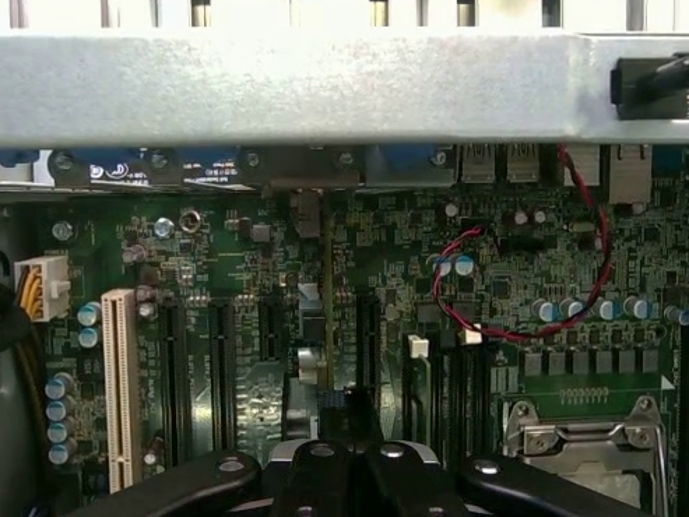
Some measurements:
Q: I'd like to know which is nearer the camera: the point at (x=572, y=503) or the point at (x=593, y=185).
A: point at (x=572, y=503)
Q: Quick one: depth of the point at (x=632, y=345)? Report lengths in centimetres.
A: 24.6
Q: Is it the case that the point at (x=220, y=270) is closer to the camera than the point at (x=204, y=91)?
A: Nope.
